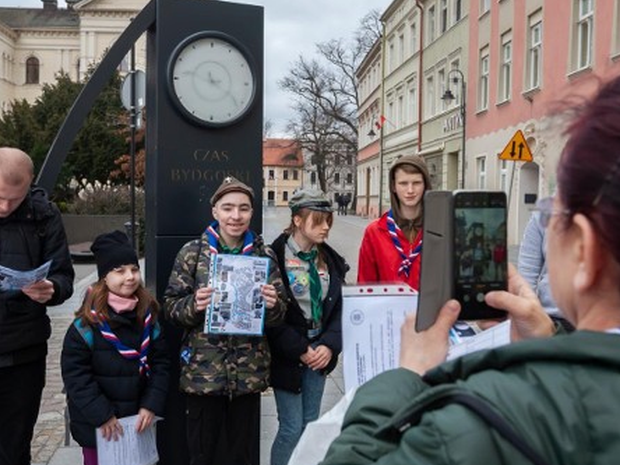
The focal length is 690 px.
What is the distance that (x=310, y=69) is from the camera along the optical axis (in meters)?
58.0

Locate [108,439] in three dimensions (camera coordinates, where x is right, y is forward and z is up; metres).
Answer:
(-0.93, 3.19, -0.96)

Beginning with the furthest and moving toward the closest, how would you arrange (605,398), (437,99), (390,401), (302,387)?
(437,99), (302,387), (390,401), (605,398)

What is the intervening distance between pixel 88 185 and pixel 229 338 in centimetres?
3269

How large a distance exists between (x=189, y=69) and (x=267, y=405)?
10.5ft

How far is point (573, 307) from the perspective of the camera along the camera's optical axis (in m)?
1.02

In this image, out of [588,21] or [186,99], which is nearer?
[186,99]

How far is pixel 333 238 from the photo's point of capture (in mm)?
27685

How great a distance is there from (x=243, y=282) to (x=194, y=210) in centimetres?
71

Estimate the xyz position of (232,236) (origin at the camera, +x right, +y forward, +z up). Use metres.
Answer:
(-0.38, 3.42, -0.02)

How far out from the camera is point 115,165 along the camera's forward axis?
3117 centimetres

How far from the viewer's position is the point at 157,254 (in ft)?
12.0

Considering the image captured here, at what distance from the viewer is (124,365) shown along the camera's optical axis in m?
3.27

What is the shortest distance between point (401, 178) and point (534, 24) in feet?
70.6

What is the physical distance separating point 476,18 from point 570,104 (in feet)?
98.7

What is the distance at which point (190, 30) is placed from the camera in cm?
365

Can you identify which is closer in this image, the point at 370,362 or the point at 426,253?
the point at 426,253

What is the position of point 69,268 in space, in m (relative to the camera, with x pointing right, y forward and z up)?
(-1.20, 3.41, -0.18)

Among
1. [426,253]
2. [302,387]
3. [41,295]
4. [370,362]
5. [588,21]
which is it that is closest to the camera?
[426,253]

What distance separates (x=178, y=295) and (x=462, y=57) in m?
29.8

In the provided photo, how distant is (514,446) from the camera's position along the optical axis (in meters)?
0.84

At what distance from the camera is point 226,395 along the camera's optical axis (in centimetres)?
339
